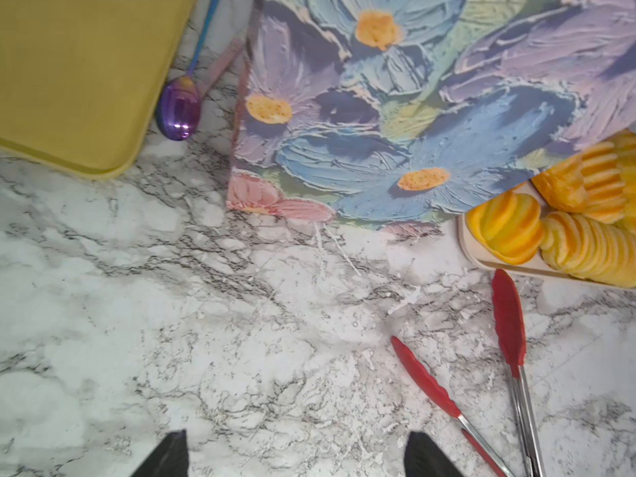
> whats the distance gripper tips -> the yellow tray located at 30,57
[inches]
About 15 inches.
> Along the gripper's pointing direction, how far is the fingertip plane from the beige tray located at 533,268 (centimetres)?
It's 29 centimetres.
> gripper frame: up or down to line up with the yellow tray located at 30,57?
In the gripper's frame, the vertical direction toward the yellow tray located at 30,57 is up.
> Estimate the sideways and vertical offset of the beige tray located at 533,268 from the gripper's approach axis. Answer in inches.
To line the gripper up with the beige tray located at 533,268 in its own frame, it should move 11 inches to the right and 4 inches down.
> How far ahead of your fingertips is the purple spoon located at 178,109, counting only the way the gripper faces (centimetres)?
Around 27 centimetres forward.
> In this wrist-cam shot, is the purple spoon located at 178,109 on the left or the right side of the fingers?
Going by the photo, left.
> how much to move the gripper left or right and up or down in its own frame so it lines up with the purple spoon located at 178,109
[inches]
Go 4 inches to the left and 2 inches up.
